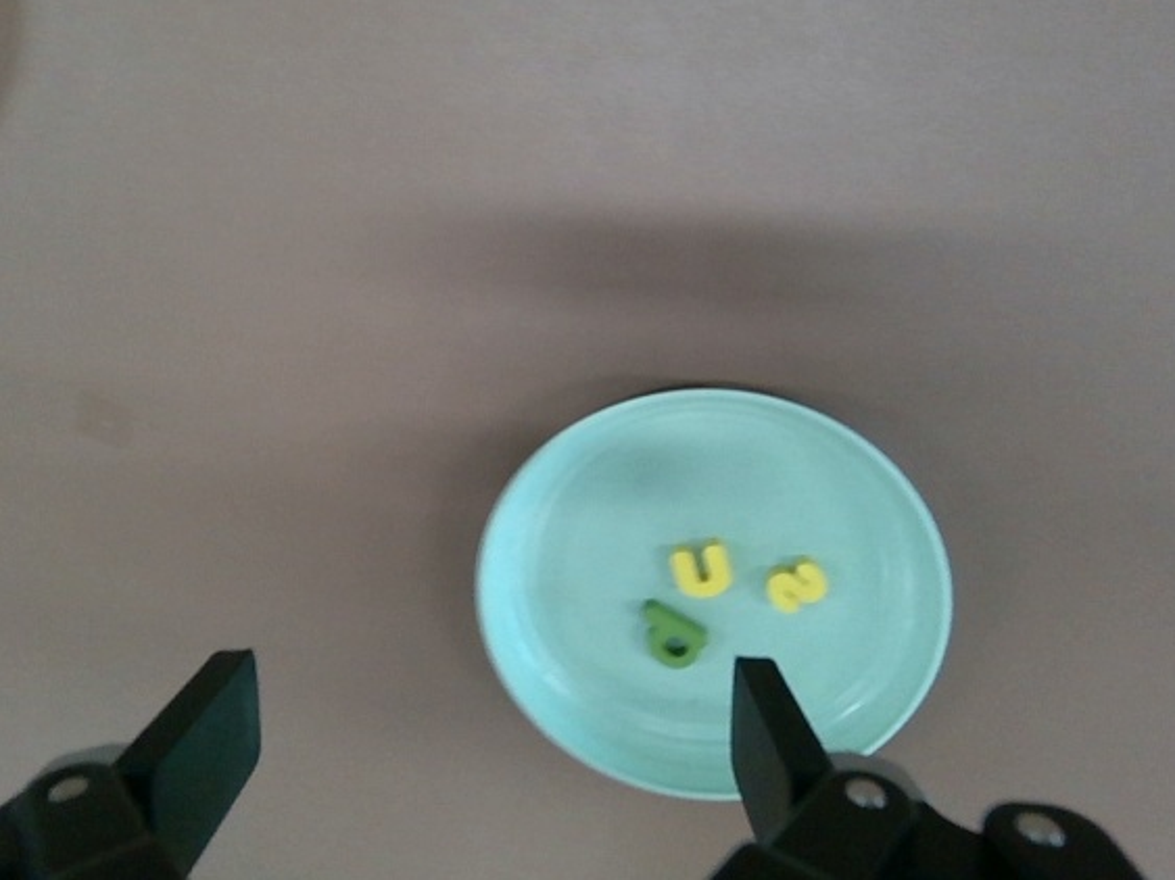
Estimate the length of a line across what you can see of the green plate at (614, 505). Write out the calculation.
Real span ≈ 20.0 cm
Edges: (493, 663), (932, 515)
Apparent span = sqrt((932 - 493)^2 + (663 - 515)^2) = 463 px
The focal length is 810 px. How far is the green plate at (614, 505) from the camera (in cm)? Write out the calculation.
Depth = focal length * real span / apparent span = 810 * 20.0 / 463 = 35.0 cm
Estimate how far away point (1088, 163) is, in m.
0.295
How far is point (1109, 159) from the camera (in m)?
0.294
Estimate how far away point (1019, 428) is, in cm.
32.6
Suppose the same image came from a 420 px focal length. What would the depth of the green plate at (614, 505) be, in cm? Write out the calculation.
Depth = focal length * real span / apparent span = 420 * 20.0 / 463 = 18.1 cm
